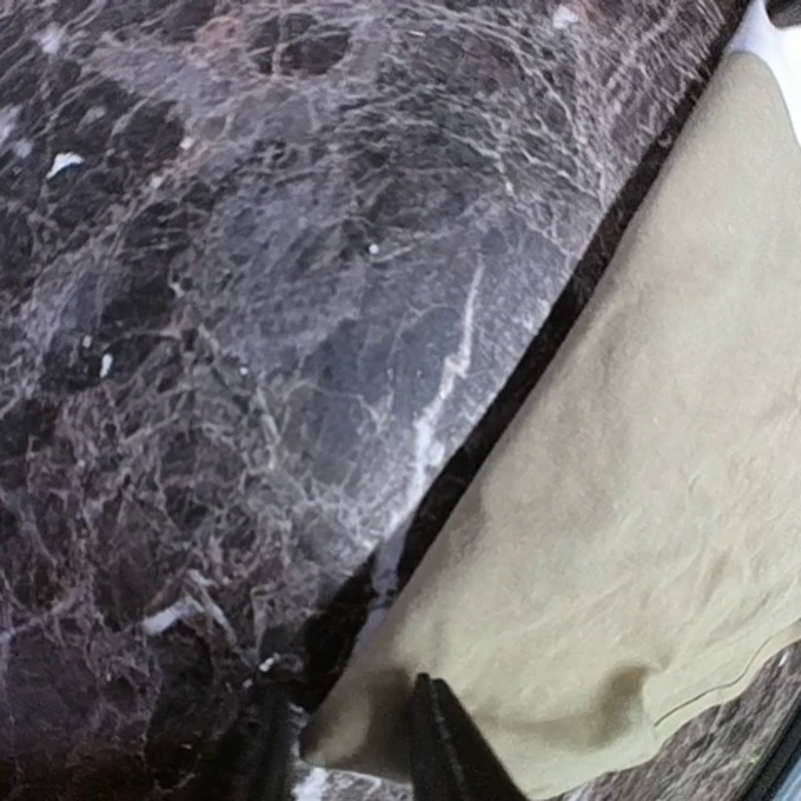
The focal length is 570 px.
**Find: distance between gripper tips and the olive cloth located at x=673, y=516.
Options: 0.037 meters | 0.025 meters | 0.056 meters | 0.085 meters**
0.085 meters

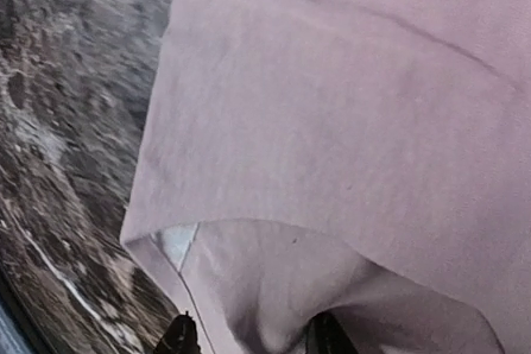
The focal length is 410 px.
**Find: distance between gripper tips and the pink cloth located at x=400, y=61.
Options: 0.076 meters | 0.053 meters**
0.076 meters

